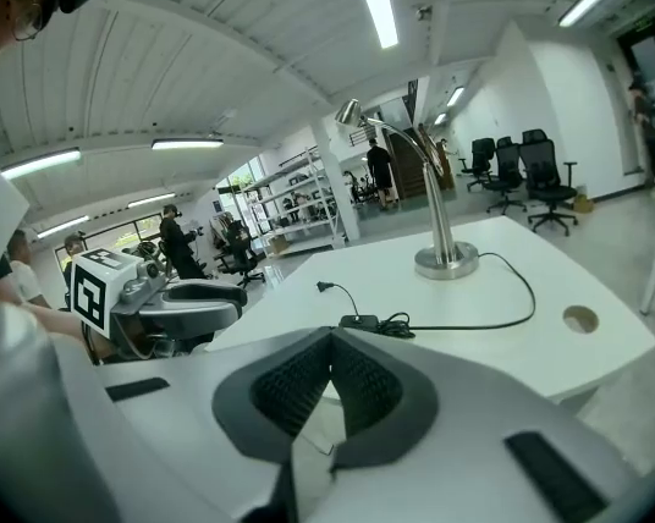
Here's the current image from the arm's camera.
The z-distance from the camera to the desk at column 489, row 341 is 0.20 m.
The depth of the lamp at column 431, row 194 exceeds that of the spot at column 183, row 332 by 0.21 m.
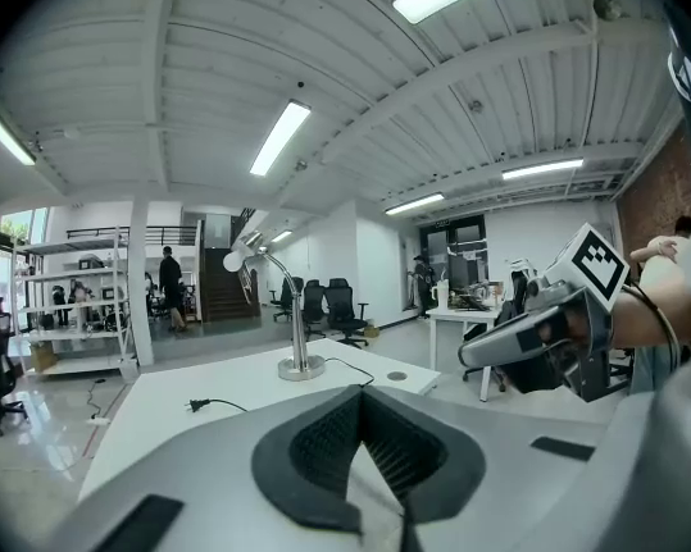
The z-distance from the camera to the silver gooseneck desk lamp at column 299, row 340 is 0.58 m.
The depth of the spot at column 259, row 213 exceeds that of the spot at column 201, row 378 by 3.92 m.
